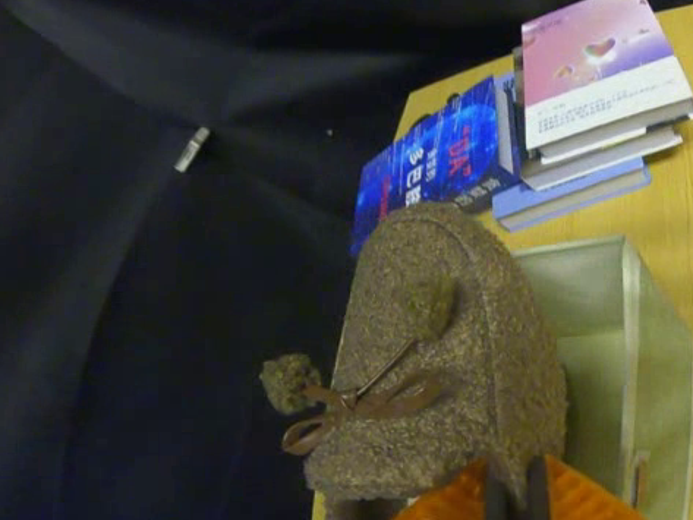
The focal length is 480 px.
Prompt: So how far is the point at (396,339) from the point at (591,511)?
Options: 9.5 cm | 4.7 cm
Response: 9.5 cm

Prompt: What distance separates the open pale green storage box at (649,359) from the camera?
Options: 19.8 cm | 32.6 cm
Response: 19.8 cm

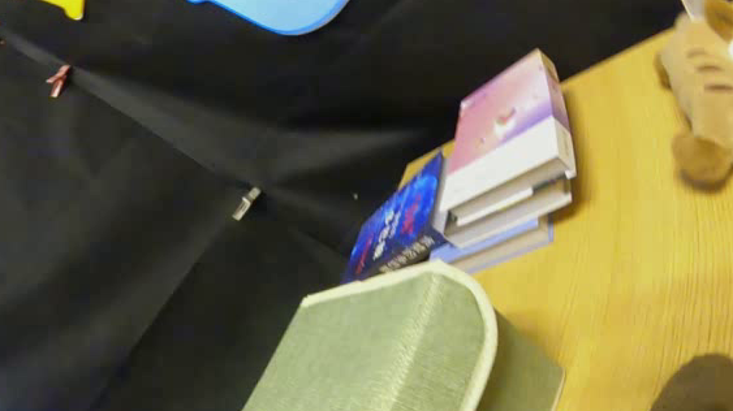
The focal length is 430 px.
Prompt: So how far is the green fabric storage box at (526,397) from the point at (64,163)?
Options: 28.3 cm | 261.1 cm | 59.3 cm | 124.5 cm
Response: 124.5 cm

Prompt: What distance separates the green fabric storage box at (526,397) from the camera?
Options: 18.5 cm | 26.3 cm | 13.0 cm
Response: 26.3 cm

